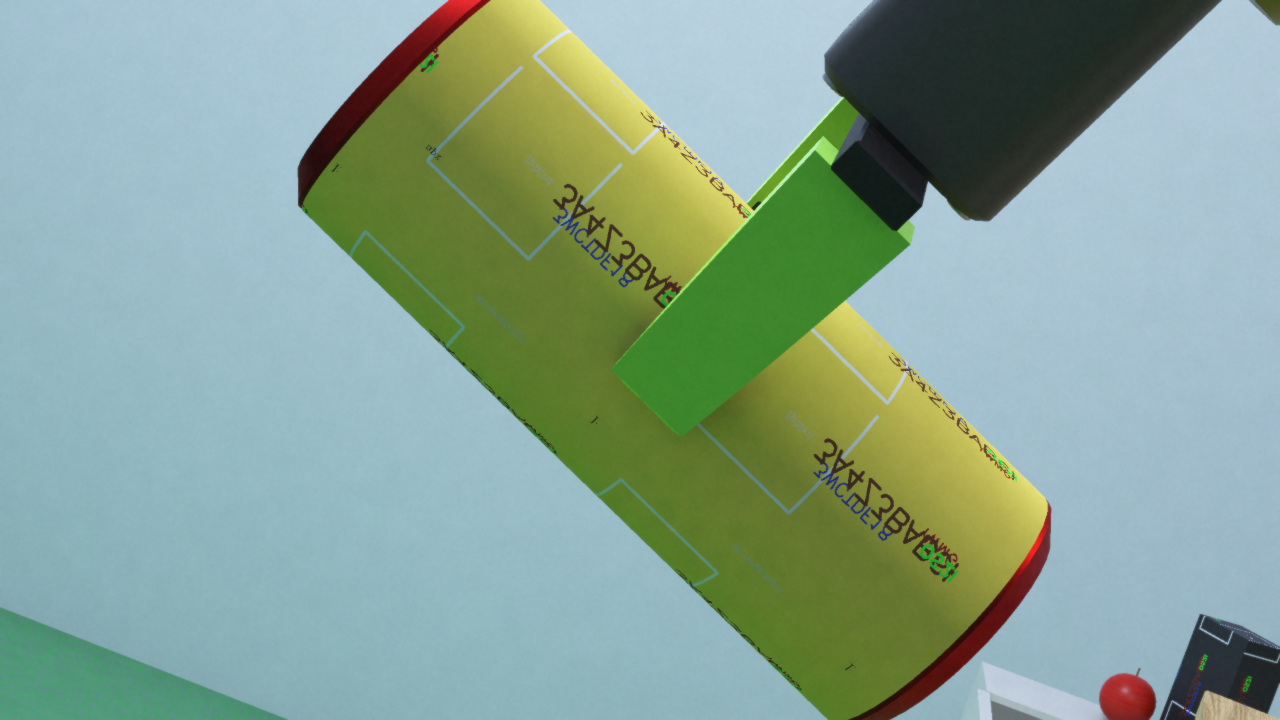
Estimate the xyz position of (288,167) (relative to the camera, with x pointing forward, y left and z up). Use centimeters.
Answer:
(351.9, 59.9, 32.8)

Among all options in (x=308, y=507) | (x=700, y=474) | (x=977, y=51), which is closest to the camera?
(x=977, y=51)

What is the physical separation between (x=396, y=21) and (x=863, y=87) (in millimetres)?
3250

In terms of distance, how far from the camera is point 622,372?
0.320m

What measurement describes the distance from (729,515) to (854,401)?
27 millimetres

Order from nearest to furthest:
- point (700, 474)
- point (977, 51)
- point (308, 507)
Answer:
1. point (977, 51)
2. point (700, 474)
3. point (308, 507)

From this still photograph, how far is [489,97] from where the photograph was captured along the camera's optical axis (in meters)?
0.324

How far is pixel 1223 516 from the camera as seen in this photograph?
3342 mm

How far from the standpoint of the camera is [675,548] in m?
0.340

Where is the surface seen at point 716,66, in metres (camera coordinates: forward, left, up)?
(3.415, -0.126, 0.485)

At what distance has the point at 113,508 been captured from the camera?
11.777 ft

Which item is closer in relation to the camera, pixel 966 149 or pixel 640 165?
pixel 966 149

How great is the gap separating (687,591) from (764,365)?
125.07 inches

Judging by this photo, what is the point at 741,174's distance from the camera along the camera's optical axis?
3.418 metres

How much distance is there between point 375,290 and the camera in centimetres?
351.0

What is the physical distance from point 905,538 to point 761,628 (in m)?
0.030

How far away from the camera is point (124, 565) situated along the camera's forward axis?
359.2cm

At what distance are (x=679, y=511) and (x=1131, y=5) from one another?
0.105 meters

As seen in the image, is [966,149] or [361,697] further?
[361,697]

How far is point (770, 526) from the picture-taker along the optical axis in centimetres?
32.8

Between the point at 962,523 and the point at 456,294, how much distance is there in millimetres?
89

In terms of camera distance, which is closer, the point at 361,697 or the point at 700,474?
the point at 700,474

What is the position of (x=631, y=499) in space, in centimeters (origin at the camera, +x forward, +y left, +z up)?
(33.8, 0.1, -2.3)
